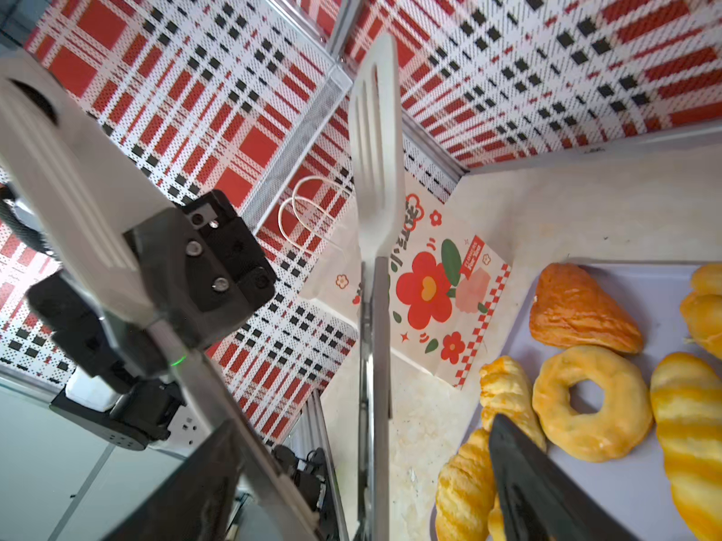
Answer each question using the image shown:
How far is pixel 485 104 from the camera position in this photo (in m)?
0.61

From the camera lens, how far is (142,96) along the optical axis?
66.9 cm

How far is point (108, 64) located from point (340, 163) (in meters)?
0.53

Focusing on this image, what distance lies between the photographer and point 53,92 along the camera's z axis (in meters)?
0.12

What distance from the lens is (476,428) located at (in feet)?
1.36

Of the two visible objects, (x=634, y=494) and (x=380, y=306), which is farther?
(x=634, y=494)

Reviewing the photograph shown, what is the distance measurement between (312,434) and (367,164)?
774mm

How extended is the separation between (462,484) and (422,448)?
13.7 centimetres

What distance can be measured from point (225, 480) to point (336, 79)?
0.77m

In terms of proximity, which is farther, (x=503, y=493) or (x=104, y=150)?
(x=104, y=150)

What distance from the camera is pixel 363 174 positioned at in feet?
0.49

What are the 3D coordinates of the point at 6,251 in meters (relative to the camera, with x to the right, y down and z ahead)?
(-0.751, -0.038, 0.644)

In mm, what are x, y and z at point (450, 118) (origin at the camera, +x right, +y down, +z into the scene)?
(214, -340, 719)

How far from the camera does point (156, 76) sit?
0.67 metres

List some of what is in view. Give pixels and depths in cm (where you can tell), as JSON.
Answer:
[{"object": "paper bag", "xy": [433, 285], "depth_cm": 44.4}, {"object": "ring doughnut", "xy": [592, 402]}, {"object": "darker flaky loaf", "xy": [583, 309], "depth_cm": 33.2}]

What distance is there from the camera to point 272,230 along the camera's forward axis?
0.80 metres

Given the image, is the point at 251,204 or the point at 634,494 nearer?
the point at 634,494

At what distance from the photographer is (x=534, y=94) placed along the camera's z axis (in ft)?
1.73
